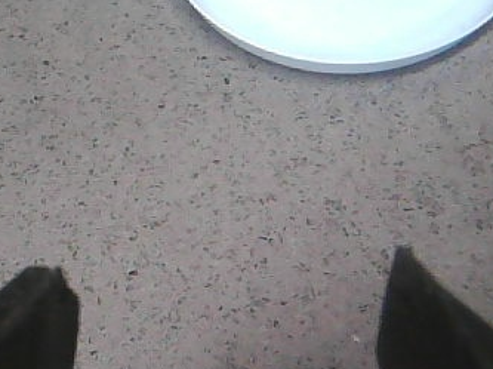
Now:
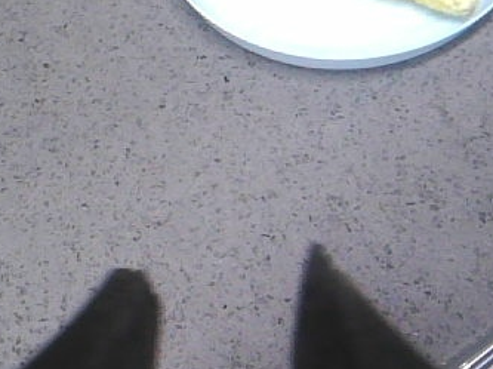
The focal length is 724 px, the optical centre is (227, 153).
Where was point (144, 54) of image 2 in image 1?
[144, 53]
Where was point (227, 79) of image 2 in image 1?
[227, 80]
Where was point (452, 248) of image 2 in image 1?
[448, 254]
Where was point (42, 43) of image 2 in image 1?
[42, 40]
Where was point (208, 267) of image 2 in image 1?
[204, 268]
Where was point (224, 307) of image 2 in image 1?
[220, 309]
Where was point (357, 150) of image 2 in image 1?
[356, 154]
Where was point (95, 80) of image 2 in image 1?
[95, 79]
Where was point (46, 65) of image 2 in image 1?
[46, 63]
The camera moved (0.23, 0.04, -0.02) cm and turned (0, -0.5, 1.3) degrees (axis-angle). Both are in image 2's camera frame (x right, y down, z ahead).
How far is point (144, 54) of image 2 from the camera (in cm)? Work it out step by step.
Same point in image 1: (144, 53)
Lens distortion: small
Without the rotation = (144, 53) rotated by (0, 0.5, -1.3) degrees = (148, 55)
Parallax in x = 148 − 144 = 4 px, too small to triangulate
Depth ≈ 35.4 cm
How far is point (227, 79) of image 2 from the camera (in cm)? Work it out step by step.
Same point in image 1: (227, 80)
Lens distortion: small
Without the rotation = (227, 80) rotated by (0, 0.5, -1.3) degrees = (232, 80)
Parallax in x = 232 − 227 = 5 px, too small to triangulate
Depth ≈ 34.2 cm
